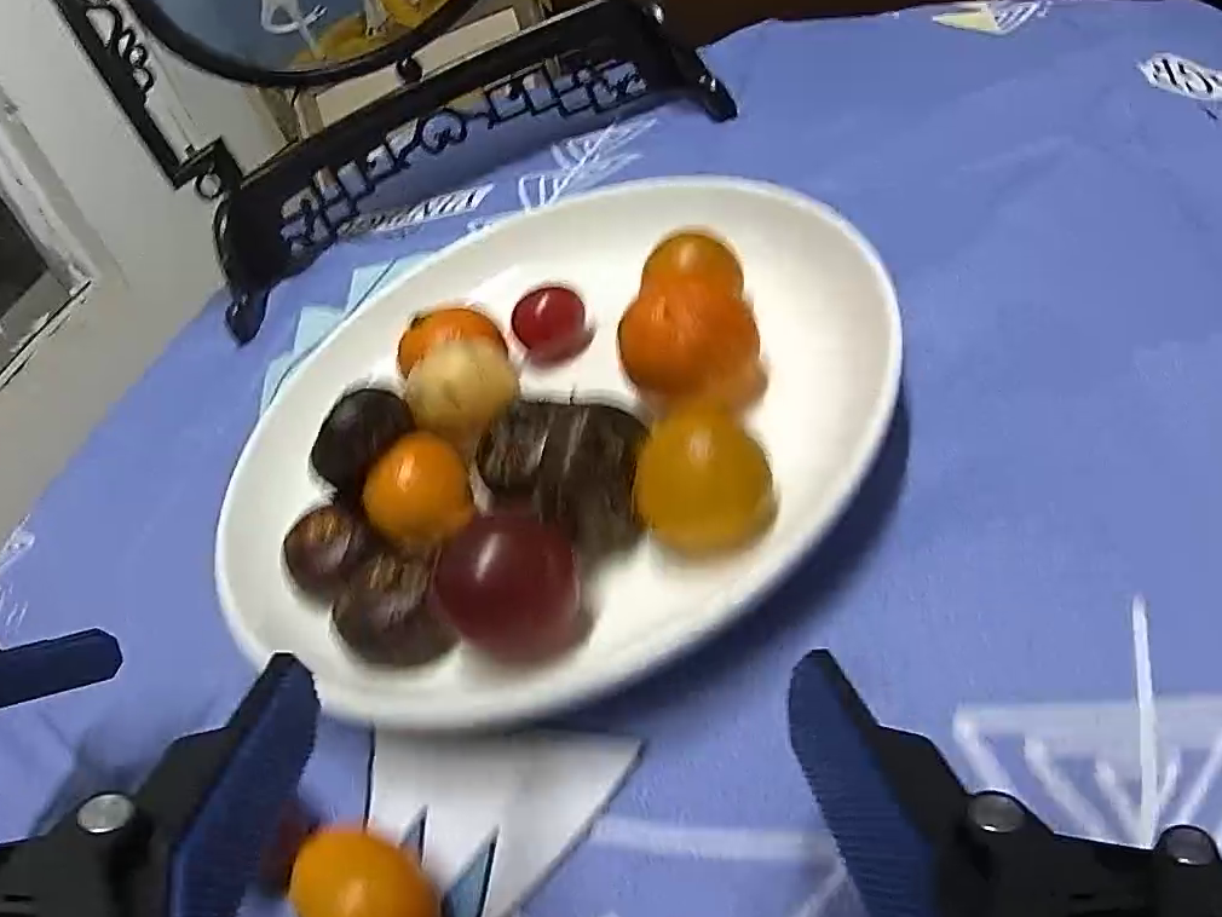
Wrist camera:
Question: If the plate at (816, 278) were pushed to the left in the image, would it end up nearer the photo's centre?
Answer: yes

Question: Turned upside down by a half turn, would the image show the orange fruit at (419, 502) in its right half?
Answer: yes

